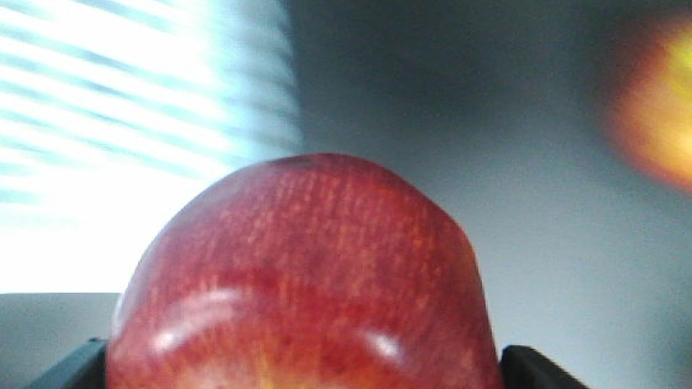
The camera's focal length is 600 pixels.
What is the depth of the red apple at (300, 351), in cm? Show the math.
Physical size ~ 6.7 cm
Opposite edges: (108, 351), (494, 351)
Size in pixels = 494 - 108 = 386 px
Depth = focal length * physical size / size in pixels = 600 * 6.7 / 386 = 10.4 cm
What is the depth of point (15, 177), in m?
0.336
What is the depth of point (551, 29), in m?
0.309
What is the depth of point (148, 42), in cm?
32.4
